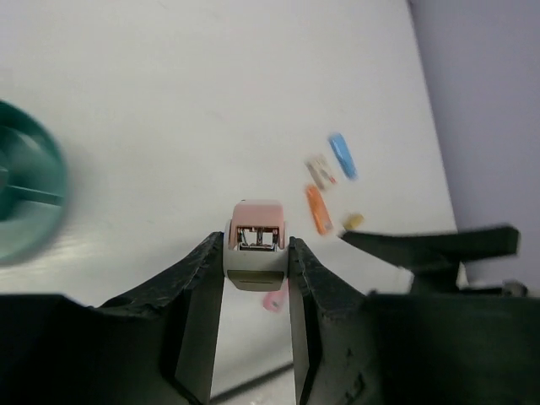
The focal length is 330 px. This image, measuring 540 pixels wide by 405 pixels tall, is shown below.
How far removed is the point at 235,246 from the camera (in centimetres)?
14.2

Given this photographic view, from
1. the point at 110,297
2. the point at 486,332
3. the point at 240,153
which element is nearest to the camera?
the point at 486,332

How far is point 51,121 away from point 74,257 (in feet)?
0.534

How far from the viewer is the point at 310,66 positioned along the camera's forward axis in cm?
60.7

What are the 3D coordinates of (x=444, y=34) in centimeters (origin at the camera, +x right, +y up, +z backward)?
(41.1, 40.4, -77.2)

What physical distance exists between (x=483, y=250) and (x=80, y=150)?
0.422 meters

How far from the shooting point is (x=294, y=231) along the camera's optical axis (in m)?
0.533

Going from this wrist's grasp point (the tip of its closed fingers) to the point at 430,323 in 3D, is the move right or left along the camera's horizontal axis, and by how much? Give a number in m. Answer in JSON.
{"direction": "right", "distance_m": 0.023}

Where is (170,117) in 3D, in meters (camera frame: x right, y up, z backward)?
(-0.138, 0.122, -0.459)

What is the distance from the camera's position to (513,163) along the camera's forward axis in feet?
2.252

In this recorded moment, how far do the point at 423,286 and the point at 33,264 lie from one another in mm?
394

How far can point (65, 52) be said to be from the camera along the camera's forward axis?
1.324ft

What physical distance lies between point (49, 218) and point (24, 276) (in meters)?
0.070

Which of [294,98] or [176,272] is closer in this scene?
[176,272]

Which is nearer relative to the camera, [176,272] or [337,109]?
[176,272]

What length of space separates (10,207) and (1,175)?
63mm

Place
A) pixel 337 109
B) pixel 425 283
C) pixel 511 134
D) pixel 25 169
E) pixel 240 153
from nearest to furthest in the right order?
1. pixel 425 283
2. pixel 25 169
3. pixel 240 153
4. pixel 337 109
5. pixel 511 134

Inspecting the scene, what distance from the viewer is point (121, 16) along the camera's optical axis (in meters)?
0.445

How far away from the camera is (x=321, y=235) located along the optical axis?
0.560 meters

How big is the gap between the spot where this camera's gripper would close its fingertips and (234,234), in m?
0.011

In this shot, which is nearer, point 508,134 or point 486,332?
point 486,332

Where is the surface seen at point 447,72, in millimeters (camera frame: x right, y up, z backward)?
(420, 314, -776)

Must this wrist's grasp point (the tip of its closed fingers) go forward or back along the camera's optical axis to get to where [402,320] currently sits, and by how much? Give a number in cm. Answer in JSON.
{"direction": "back", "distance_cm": 11.5}

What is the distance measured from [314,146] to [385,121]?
207 millimetres

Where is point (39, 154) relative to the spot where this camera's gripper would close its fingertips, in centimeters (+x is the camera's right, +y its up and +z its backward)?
(-22.9, 6.8, -18.4)

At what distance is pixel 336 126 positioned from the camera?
615 millimetres

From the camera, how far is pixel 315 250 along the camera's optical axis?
55.0cm
